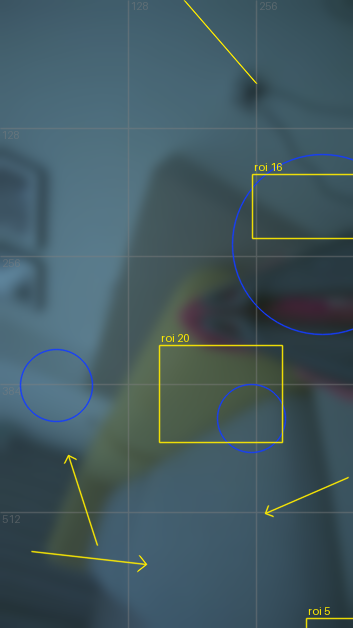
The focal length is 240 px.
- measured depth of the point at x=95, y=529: 77.8 inches.
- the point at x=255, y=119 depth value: 29.6 inches.
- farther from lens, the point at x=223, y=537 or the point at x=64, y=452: The point at x=64, y=452.
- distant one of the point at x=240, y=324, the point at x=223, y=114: The point at x=223, y=114.
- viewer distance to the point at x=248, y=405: 30.5 inches.
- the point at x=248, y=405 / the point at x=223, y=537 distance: 13.6 inches.
